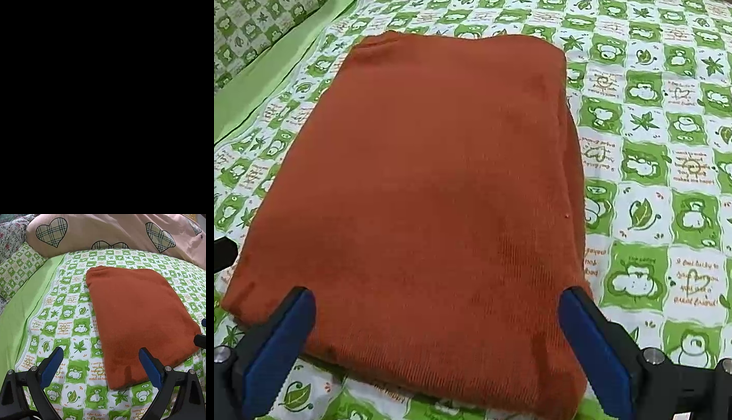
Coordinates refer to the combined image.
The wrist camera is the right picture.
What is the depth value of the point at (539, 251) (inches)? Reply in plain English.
Looking through the camera, the point at (539, 251) is about 6.4 inches away.
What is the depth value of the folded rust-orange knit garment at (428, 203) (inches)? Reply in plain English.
Looking through the camera, the folded rust-orange knit garment at (428, 203) is about 7.3 inches away.
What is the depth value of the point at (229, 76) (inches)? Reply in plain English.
Looking through the camera, the point at (229, 76) is about 17.7 inches away.
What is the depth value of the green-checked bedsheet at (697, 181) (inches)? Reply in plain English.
Looking through the camera, the green-checked bedsheet at (697, 181) is about 7.5 inches away.
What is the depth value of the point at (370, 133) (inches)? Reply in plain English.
Looking through the camera, the point at (370, 133) is about 8.9 inches away.
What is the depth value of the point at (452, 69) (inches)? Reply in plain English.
Looking through the camera, the point at (452, 69) is about 10.1 inches away.
